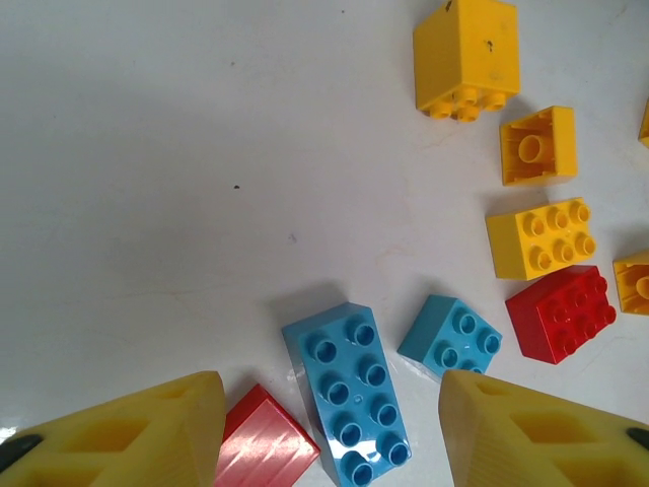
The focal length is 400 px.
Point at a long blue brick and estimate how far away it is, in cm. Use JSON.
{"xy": [350, 391], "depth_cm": 14.3}
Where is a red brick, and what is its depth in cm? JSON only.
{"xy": [266, 441], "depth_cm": 14.2}
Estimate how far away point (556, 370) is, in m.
0.215
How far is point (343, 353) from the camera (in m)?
0.147
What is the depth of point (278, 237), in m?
0.159
